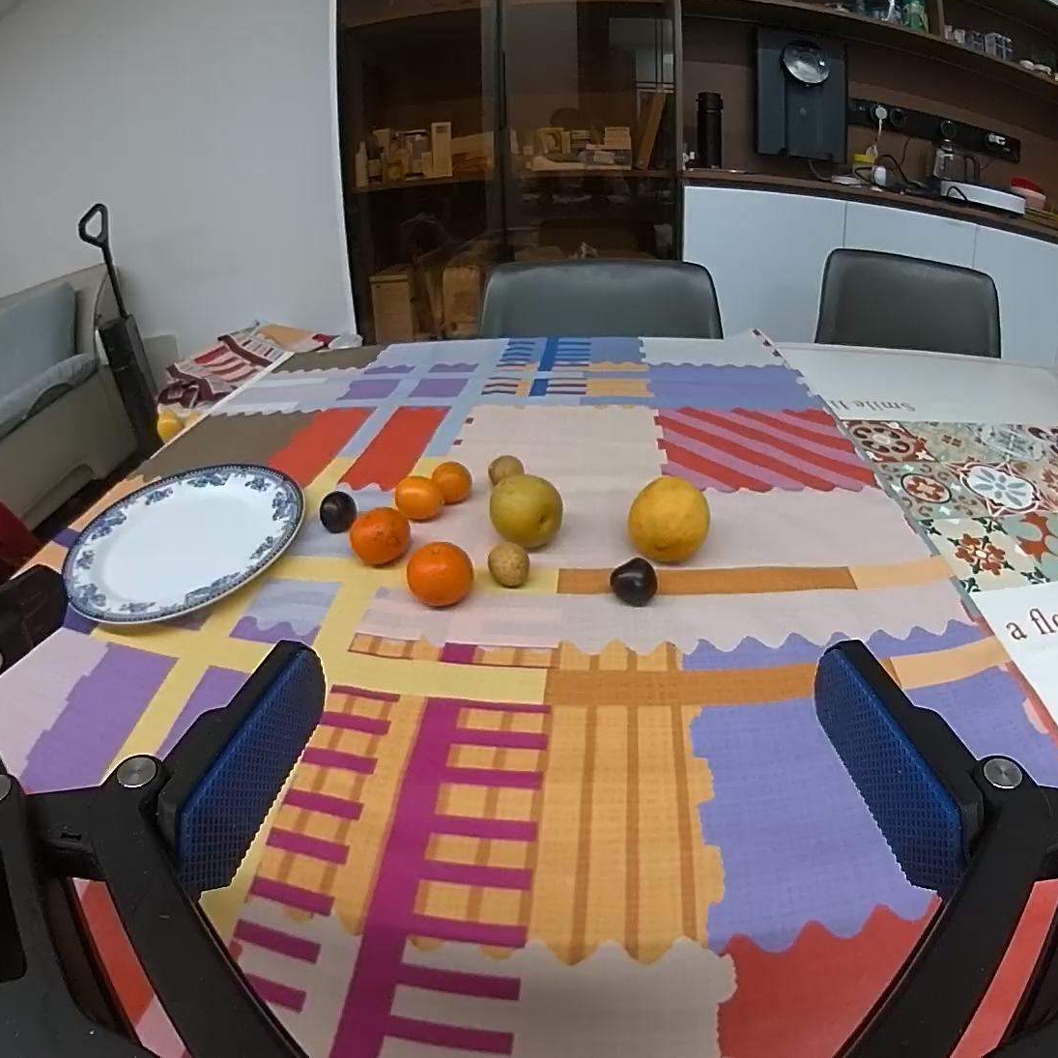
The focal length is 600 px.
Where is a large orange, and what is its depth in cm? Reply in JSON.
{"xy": [441, 576], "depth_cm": 34.4}
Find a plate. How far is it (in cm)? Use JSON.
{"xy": [193, 536], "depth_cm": 41.1}
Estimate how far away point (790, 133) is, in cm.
142.9
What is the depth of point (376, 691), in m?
0.292
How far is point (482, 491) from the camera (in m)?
0.478
